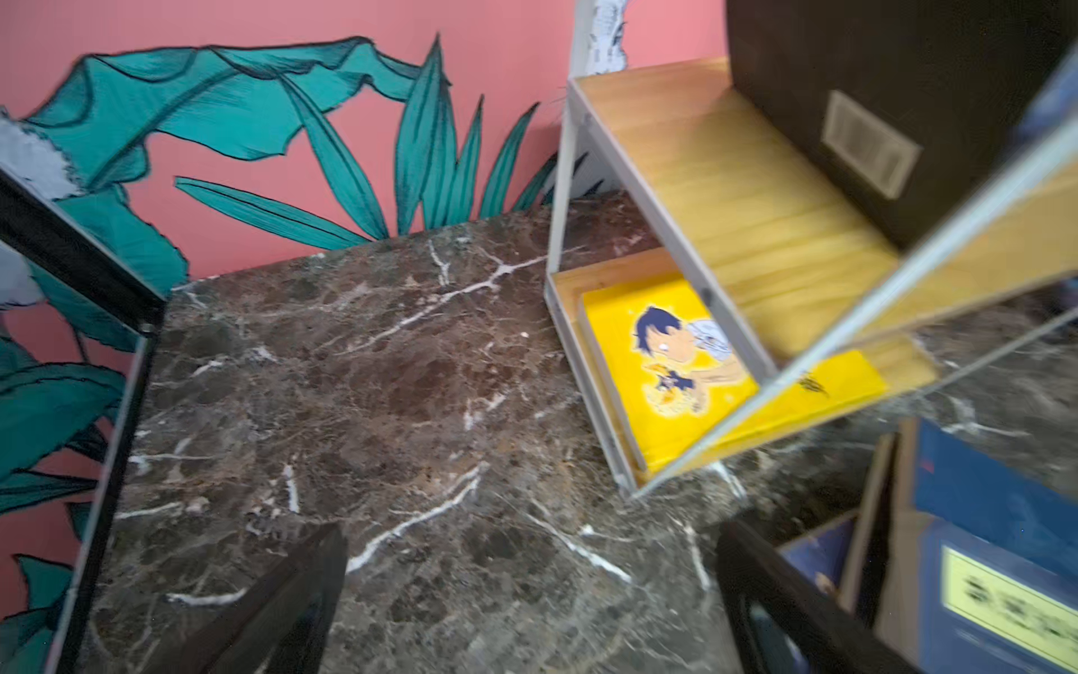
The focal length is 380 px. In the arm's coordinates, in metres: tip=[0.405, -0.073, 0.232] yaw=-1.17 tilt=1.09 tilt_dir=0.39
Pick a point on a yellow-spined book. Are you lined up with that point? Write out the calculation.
Yellow-spined book: at (675, 375)
Going straight down, the gripper lands at: (528, 591)
Error right in the picture: about 0.117 m
Error up in the picture: about 0.131 m
Picture right, in the arm's axes = (cos(yaw), sin(yaw)) = (cos(-1.17), sin(-1.17)) = (0.390, -0.921)
Picture up, in the arm's axes = (-sin(yaw), cos(yaw)) = (0.921, 0.390)
Move = error right * picture right + error up * picture up = 0.117 * (0.390, -0.921) + 0.131 * (0.921, 0.390) = (0.166, -0.057) m
Goal = tip + move = (0.405, -0.073) + (0.166, -0.057) = (0.571, -0.130) m
Length of the move = sqrt(0.166^2 + (-0.057)^2) = 0.176 m
Lined up (within 0.02 m)? 0.176 >= 0.02, so no
